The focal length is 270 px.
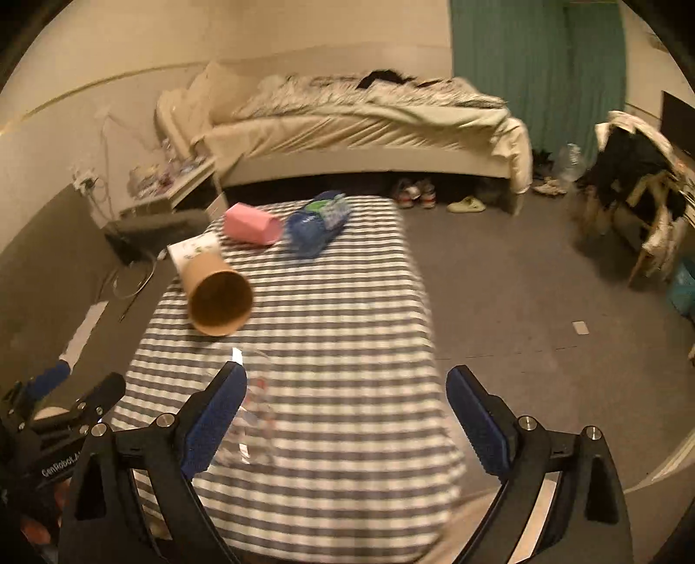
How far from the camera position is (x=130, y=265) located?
82.8 centimetres

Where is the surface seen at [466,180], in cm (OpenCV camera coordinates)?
(82.7, -77.2, 162.0)

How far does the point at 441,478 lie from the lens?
0.602 ft

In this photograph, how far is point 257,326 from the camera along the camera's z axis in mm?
325

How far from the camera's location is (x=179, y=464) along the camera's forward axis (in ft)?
0.171

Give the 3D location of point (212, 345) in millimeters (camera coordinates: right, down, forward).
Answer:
(-172, 68, 307)

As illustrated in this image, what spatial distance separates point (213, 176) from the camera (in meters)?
1.287

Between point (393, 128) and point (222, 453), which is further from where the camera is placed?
point (393, 128)

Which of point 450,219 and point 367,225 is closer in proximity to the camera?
point 367,225

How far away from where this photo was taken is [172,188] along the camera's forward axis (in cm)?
95.1

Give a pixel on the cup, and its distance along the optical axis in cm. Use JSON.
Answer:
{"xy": [251, 417], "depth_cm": 24.1}

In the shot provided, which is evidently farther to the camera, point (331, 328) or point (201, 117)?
point (201, 117)

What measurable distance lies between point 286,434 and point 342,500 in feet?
0.273

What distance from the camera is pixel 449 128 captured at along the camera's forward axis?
3.731ft

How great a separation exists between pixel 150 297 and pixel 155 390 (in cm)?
59.3

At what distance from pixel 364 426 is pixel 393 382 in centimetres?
5.5

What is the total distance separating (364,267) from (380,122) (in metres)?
1.155

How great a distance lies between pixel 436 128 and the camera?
1153 mm
